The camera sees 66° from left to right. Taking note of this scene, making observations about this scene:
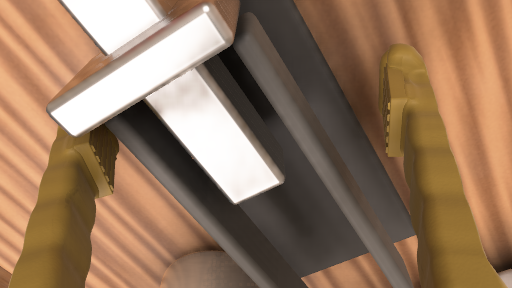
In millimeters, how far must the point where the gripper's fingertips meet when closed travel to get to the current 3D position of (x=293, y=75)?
27

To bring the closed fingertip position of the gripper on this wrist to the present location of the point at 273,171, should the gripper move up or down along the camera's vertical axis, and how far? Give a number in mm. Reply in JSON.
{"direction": "down", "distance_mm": 30}

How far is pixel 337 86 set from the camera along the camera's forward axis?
0.604 feet

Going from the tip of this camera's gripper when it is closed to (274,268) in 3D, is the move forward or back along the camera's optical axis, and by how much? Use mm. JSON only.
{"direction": "forward", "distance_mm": 24}

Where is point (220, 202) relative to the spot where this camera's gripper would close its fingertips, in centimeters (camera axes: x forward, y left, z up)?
(0.4, 1.0, -4.6)

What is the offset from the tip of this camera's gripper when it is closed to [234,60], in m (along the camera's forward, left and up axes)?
(0.001, 0.003, 0.018)

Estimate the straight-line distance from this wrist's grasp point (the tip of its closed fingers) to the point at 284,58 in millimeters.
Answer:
27

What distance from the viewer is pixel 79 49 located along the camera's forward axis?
192mm

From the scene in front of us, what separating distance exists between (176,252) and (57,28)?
159 mm

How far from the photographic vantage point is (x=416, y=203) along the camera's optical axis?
10.7 cm

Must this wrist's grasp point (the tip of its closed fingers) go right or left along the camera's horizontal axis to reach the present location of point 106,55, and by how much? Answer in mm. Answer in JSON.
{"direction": "left", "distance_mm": 42}

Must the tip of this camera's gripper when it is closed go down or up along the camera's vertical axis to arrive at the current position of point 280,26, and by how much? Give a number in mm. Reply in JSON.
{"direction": "up", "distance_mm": 31}

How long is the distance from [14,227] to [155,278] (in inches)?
3.93

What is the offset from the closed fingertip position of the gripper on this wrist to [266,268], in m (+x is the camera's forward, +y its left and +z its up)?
(0.016, -0.011, -0.080)

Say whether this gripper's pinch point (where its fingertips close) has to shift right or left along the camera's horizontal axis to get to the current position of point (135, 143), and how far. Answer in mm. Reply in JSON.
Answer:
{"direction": "left", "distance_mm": 39}

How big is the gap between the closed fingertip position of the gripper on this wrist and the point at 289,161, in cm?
4.9

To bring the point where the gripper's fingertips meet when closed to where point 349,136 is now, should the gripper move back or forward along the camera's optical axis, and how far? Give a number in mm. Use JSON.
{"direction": "forward", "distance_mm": 22}

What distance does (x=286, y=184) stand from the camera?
0.216 meters

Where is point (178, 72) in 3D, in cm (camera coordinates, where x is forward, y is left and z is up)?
(11.0, 2.2, 2.0)

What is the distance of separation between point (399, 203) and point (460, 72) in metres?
0.077
